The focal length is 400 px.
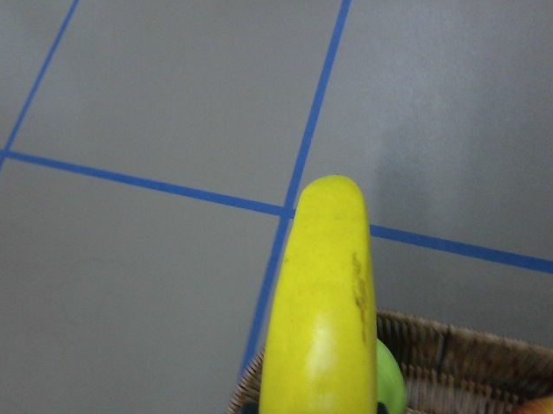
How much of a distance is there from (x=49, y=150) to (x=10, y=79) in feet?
0.496

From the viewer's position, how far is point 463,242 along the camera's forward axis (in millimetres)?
334

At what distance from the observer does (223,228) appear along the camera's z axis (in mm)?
399

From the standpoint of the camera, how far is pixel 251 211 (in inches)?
15.58

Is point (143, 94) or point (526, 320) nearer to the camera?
point (526, 320)

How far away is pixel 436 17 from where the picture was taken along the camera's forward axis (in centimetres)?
40.1

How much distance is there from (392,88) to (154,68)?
0.281m

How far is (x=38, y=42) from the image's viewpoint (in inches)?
22.15

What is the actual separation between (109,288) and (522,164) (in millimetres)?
403

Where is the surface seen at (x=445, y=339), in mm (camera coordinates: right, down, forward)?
(120, 94, 287)

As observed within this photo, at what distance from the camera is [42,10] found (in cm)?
58.1

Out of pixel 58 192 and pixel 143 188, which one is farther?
pixel 58 192

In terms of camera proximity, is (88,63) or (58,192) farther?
(88,63)

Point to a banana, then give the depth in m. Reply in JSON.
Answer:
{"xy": [320, 303], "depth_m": 0.142}

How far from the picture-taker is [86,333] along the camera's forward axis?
40.7 cm

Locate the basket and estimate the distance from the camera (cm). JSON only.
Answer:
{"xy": [461, 368], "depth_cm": 29.2}

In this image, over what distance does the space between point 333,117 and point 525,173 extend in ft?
0.576

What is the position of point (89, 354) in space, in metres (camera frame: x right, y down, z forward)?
(-0.184, 0.145, 0.400)

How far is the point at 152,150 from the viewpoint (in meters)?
0.451
